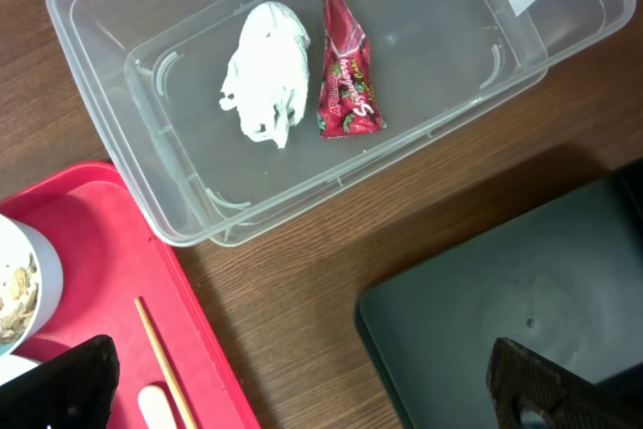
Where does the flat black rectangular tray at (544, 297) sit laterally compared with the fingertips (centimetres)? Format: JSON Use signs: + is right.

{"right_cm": 19.9}

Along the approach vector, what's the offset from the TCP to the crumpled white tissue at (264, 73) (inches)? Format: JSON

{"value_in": 9.6}

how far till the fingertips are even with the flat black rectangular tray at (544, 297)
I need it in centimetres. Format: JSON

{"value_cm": 19.0}

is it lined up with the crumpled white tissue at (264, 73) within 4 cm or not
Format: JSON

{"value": false}

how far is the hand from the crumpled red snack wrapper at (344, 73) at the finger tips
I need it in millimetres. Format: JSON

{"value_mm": 265}

